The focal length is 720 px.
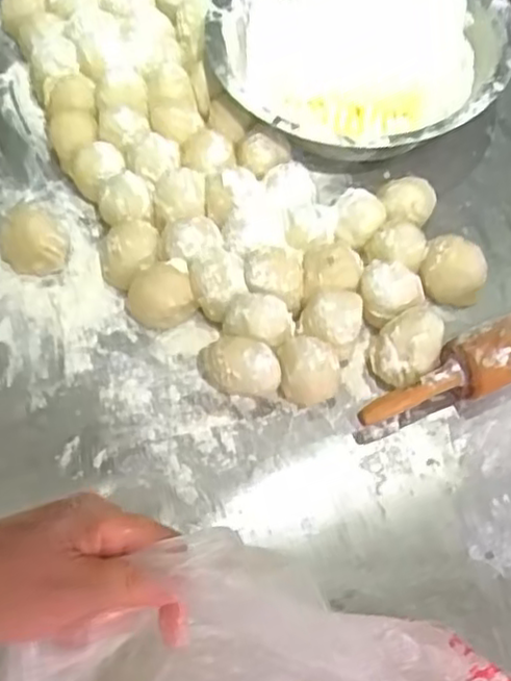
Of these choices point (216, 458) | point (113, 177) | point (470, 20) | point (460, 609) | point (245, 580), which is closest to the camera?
point (245, 580)

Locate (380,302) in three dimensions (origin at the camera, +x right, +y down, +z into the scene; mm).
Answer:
(105, -31, 616)

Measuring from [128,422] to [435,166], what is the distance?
0.39 meters

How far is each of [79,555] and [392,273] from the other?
0.39 m

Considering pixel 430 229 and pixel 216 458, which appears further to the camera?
pixel 430 229

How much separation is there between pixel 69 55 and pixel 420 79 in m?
0.35

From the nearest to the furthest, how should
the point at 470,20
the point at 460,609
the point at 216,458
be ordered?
the point at 460,609, the point at 216,458, the point at 470,20

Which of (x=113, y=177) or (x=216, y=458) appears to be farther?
(x=113, y=177)

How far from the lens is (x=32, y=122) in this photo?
786 mm

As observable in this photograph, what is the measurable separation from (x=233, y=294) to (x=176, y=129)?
18.7 centimetres

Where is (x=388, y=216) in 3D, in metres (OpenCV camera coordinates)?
(0.115, -0.106, 0.641)

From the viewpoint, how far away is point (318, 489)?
573 mm

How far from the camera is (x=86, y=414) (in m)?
0.61

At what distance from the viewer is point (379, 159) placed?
72.4cm

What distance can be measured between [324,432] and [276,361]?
7.3 centimetres

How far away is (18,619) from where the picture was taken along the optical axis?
306 millimetres

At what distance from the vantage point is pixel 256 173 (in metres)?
0.69

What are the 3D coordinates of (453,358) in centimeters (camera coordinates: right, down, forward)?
(15.8, 1.5, 57.9)

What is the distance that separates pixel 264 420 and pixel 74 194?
0.993 ft

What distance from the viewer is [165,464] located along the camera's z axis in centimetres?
58.1

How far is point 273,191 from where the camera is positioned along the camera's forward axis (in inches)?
26.47

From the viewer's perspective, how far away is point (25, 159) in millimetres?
753
